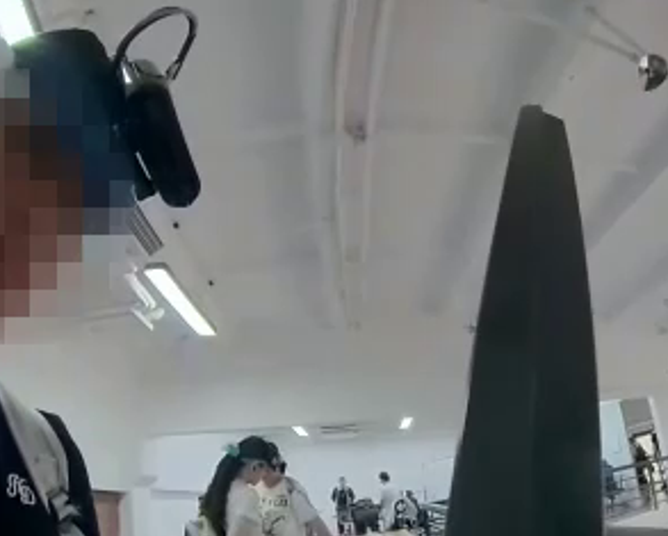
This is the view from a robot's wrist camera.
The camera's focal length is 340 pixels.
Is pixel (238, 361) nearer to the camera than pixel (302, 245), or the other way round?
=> pixel (302, 245)
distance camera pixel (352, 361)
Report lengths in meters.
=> 4.51 metres
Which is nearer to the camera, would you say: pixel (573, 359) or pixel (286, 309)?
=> pixel (573, 359)
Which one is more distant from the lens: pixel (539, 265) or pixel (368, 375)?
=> pixel (368, 375)
